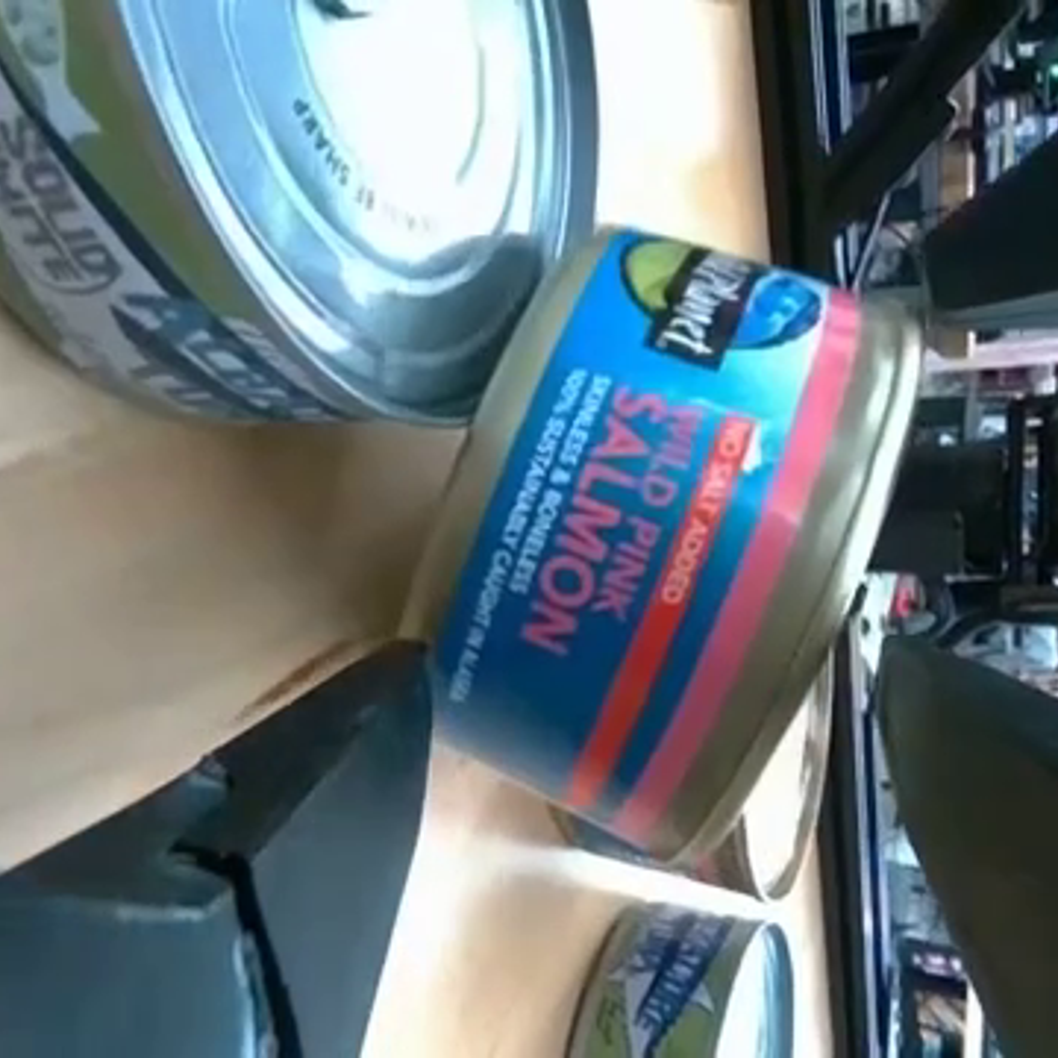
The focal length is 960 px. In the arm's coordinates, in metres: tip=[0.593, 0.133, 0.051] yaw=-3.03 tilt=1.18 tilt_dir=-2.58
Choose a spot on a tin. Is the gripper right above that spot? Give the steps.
Tin: pixel (260, 192)
Where the gripper would land: (640, 688)
Error right in the image ~ -0.039 m
Error up in the image ~ 0.047 m
Image right, in the arm's axes = (cos(yaw), sin(yaw)) = (cos(-3.03), sin(-3.03)) = (-0.994, -0.111)
Image up, in the arm's axes = (-sin(yaw), cos(yaw)) = (0.111, -0.994)
Move = error right * image right + error up * image up = -0.039 * (-0.994, -0.111) + 0.047 * (0.111, -0.994) = (0.044, -0.042) m
Goal = tip + move = (0.593, 0.133) + (0.044, -0.042) = (0.637, 0.091) m
Length of the move = sqrt(0.044**2 + (-0.042)**2) = 0.061 m
Lined up (within 0.02 m)? 0.061 >= 0.02, so no
